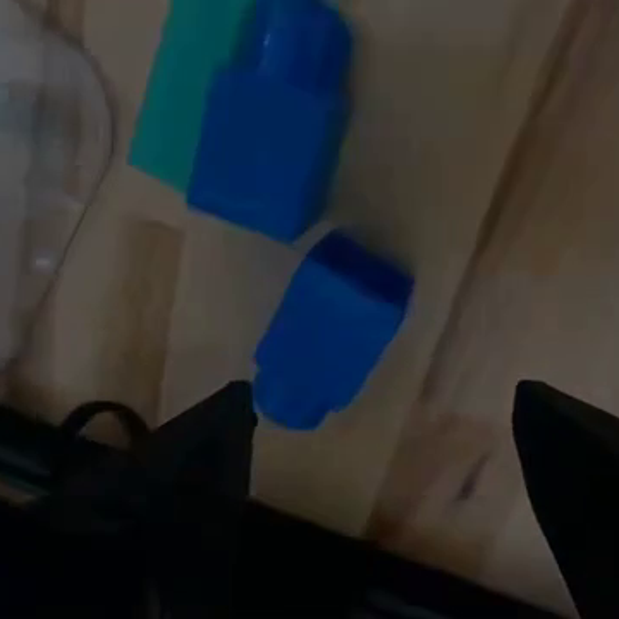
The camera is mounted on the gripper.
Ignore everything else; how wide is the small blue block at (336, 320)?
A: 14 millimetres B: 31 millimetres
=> B
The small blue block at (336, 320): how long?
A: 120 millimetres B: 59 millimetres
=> B
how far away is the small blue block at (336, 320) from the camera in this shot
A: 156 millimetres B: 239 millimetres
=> A
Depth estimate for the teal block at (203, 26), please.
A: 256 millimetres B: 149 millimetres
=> B
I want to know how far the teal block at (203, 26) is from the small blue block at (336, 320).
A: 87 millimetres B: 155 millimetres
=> A
